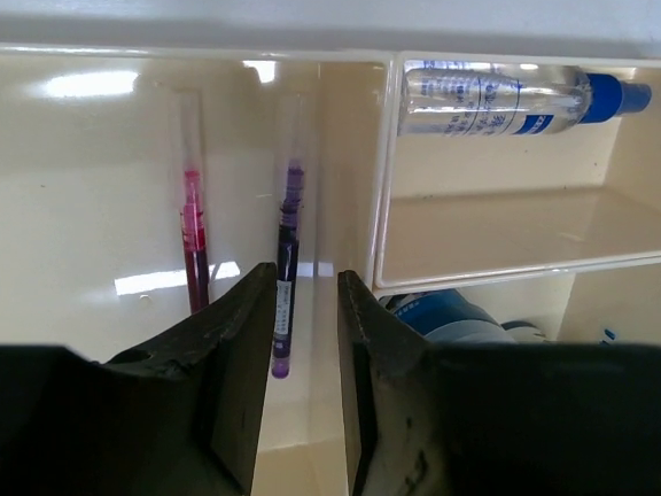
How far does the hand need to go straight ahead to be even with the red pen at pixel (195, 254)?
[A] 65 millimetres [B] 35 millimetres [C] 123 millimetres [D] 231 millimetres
B
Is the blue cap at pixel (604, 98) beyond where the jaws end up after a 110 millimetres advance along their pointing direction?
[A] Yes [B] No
B
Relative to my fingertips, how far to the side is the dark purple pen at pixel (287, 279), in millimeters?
left: 11 millimetres
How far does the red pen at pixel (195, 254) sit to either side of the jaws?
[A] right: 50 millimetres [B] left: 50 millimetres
B
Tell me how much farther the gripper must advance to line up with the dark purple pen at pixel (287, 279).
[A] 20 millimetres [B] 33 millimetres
B
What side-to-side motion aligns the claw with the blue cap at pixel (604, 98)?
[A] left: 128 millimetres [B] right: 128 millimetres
B
